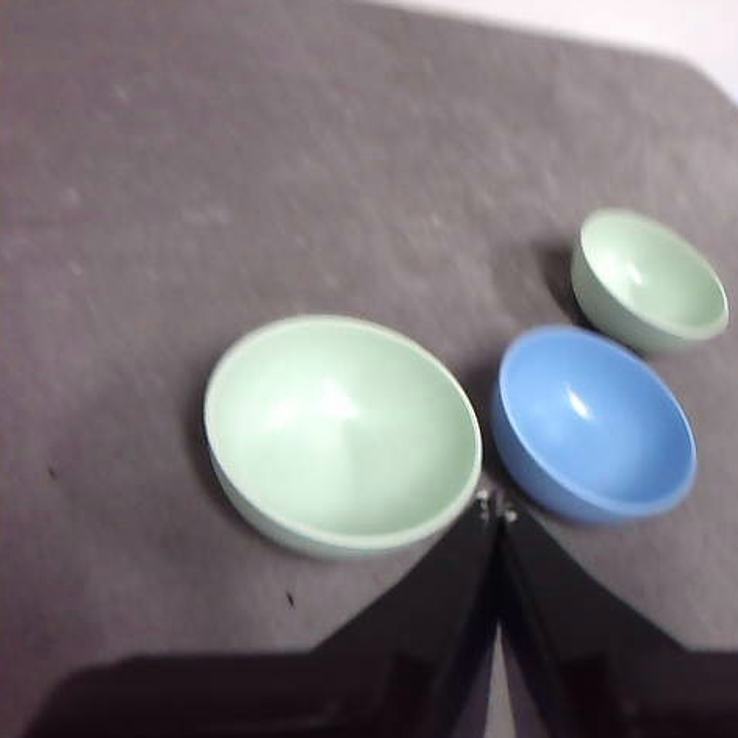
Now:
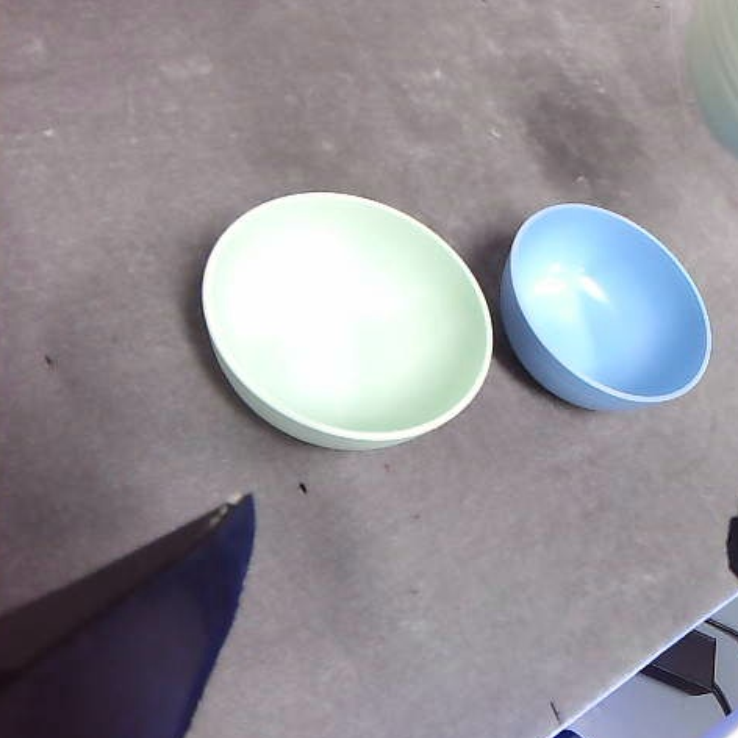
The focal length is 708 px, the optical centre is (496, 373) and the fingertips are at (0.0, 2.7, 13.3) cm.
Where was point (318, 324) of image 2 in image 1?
[314, 438]
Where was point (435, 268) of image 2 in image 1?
[428, 384]
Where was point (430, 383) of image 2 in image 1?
[421, 491]
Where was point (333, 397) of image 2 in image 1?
[326, 505]
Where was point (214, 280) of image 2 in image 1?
[217, 397]
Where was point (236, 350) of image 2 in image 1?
[235, 461]
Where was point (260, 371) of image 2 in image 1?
[257, 480]
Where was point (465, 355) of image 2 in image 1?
[455, 465]
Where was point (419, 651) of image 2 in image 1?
out of view
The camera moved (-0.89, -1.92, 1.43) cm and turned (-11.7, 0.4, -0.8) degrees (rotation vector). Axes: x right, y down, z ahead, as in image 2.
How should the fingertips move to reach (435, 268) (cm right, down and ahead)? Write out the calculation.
Match in image 1: (428, 384)
Lens distortion: small
Corrected for the turn = (428, 384) rotated by (11.7, -0.4, 0.8) degrees = (423, 237)
Shift in y = 237 - 268 = -31 px
Pixels from centre = 237 - 373 = -136 px
Depth = (focal length × move down - pixels from centre × move ahead) / shift = (708 × (-1.92) - (-136) × 1.43) / (-31) = (-1359.36 - (-194.48)) / (-31) = -1164.88 / (-31) = 37.6 cm
Right of the camera = (x - centre x) × depth / focal length = (435 - 496) × 37.6 / 708 = -3.2 cm
Down from the camera = (y - centre y) × depth / focal length = (268 - 373) × 37.6 / 708 = -5.6 cm
From the fingertips = (right, down, depth) - fingertips = (-3.2, -5.6, 37.6) - (0.0, 2.7, 13.3) = (-3.2, -8.3, 24.3) cm
Would closing now pinch that exact spot? no
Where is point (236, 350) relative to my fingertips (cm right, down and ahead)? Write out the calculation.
Match in image 1: (235, 461)
Lens distortion: small
Corrected for the turn = (235, 461) rotated by (11.7, -0.4, 0.8) degrees = (230, 312)
Shift in y = 312 - 350 = -38 px
Pixels from centre = 312 - 373 = -61 px
Depth = (focal length × move down - pixels from centre × move ahead) / shift = (708 × (-1.92) - (-61) × 1.43) / (-38) = (-1359.36 - (-87.23)) / (-38) = -1272.13 / (-38) = 33.5 cm
Right of the camera = (x - centre x) × depth / focal length = (236 - 496) × 33.5 / 708 = -12.3 cm
Down from the camera = (y - centre y) × depth / focal length = (350 - 373) × 33.5 / 708 = -1.1 cm
From the fingertips = (right, down, depth) - fingertips = (-12.3, -1.1, 33.5) - (0.0, 2.7, 13.3) = (-12.3, -3.8, 20.2) cm
Would closing now pinch that exact spot? no
